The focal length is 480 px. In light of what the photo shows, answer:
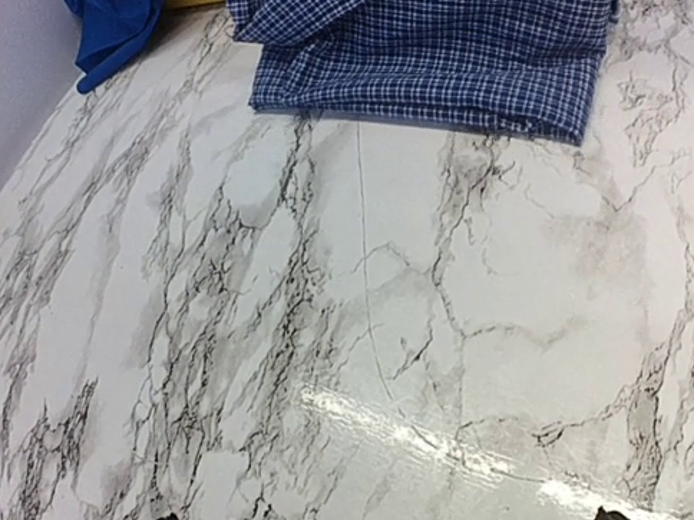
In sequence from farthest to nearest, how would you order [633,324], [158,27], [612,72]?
1. [158,27]
2. [612,72]
3. [633,324]

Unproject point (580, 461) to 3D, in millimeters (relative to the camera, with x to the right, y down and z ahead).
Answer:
(94, 81, 168)

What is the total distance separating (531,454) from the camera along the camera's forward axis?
17.7 cm

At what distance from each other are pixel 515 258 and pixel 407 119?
113mm

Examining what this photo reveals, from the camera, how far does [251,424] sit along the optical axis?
8.89 inches

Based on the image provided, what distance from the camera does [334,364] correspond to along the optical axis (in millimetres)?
226

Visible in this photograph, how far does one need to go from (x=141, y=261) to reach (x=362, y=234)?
0.509ft

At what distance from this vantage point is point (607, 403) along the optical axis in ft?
0.574

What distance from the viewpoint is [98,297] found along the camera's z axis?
30.7 cm

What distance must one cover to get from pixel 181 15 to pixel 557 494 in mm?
547

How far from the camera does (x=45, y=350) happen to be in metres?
0.307

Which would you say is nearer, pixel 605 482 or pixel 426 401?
pixel 605 482

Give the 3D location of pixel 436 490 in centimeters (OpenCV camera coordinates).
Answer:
(3.7, 9.6, 18.4)

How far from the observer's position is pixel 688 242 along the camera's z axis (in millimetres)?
191

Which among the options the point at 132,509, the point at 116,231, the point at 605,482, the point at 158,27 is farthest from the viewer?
the point at 158,27

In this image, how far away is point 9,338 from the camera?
331 mm

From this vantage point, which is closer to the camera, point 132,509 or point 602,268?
point 602,268

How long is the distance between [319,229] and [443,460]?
0.453ft

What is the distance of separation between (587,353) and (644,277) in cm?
4.7

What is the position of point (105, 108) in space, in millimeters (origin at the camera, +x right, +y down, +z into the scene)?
(-242, -154, 430)

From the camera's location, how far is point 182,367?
25.5 centimetres

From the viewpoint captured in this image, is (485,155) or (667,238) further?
(485,155)

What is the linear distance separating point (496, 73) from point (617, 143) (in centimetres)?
7.9
